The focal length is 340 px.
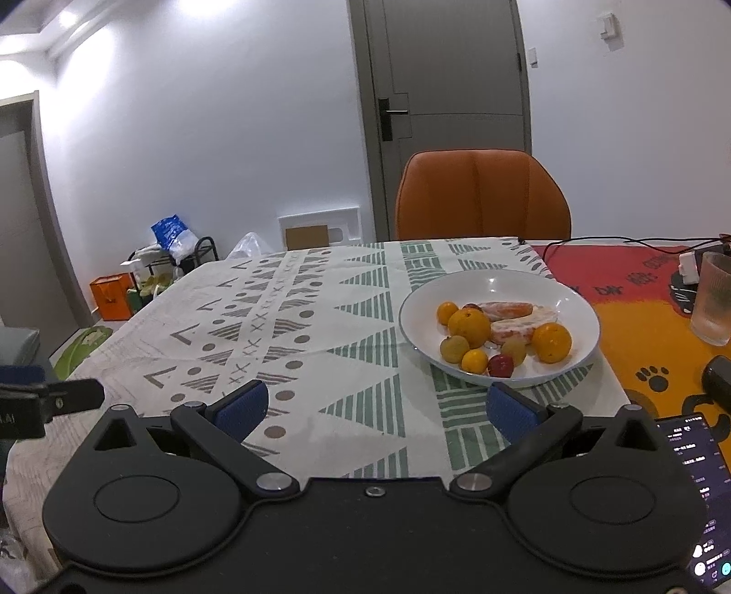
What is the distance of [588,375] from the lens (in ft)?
0.885

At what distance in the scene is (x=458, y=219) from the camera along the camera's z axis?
839mm

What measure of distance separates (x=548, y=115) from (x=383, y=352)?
1.528 metres

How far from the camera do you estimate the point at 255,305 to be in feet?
1.534

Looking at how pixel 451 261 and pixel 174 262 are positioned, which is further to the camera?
pixel 174 262

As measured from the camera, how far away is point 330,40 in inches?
53.70

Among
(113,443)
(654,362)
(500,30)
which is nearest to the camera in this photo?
(113,443)

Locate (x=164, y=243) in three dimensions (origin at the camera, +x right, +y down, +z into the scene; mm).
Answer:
(-1232, -340, 1704)

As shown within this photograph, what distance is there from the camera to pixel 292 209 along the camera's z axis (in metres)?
1.802

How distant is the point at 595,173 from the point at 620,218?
224 mm

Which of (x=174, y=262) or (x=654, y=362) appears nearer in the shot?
(x=654, y=362)

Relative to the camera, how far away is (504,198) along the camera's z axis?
0.834m

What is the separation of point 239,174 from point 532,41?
1.725m

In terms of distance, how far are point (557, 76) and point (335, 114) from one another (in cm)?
110.1

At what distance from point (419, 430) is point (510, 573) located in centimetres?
22.9

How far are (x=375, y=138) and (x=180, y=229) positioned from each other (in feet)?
4.163

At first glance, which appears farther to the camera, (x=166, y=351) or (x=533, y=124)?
(x=533, y=124)

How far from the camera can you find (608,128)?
848 millimetres

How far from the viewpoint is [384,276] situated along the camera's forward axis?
505 mm

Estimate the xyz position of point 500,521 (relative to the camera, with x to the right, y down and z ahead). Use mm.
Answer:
(21, 36, 45)

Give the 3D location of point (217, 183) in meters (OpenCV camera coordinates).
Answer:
(-0.913, -0.681, 1.746)

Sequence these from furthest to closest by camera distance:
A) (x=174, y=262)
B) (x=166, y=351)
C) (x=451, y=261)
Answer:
1. (x=174, y=262)
2. (x=451, y=261)
3. (x=166, y=351)

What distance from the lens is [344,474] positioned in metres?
0.222
